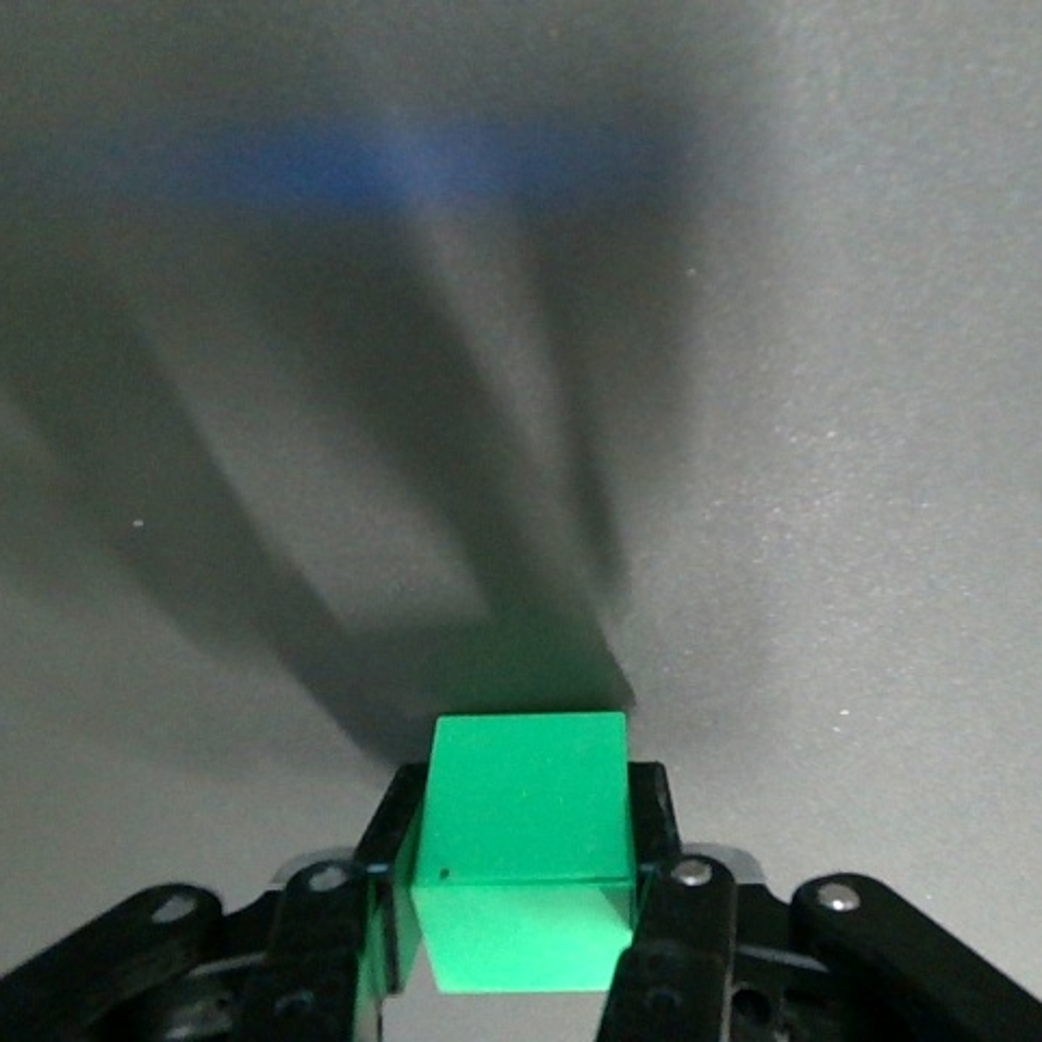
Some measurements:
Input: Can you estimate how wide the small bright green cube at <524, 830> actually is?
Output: A gripper closing on the small bright green cube at <524, 830> needs an opening of about 3.6 cm.
